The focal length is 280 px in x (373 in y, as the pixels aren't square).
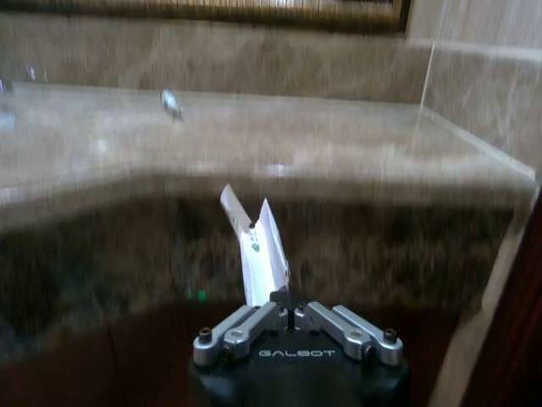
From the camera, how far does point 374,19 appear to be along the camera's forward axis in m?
0.647

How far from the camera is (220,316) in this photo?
52.3 cm

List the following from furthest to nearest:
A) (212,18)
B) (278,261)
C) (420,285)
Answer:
(212,18) > (420,285) > (278,261)

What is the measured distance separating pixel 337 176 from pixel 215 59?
464 mm

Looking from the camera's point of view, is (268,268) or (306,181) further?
(306,181)

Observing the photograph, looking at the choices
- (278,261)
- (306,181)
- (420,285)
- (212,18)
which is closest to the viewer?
(278,261)

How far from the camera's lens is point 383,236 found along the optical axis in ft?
1.281

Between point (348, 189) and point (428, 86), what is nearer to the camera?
point (348, 189)

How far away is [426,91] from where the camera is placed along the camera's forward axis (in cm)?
69.6

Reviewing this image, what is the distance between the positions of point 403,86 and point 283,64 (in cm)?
31.1

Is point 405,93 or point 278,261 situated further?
point 405,93

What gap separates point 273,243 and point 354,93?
0.558 m

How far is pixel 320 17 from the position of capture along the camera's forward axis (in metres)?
0.643

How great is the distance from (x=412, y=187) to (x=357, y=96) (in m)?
0.395

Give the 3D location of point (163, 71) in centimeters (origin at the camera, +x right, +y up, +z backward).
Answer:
(-27.7, 26.1, -69.1)

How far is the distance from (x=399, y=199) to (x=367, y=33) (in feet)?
1.403

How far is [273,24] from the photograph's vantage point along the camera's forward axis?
65.3 centimetres

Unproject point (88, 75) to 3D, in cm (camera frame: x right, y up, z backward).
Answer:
(-46.7, 25.4, -69.2)

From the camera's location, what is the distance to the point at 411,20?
25.90 inches

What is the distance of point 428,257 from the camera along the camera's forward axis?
0.420m

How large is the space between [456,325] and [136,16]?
2.785 ft

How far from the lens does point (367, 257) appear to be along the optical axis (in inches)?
15.76

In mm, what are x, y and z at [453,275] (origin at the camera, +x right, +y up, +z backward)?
(292, -79, -441)
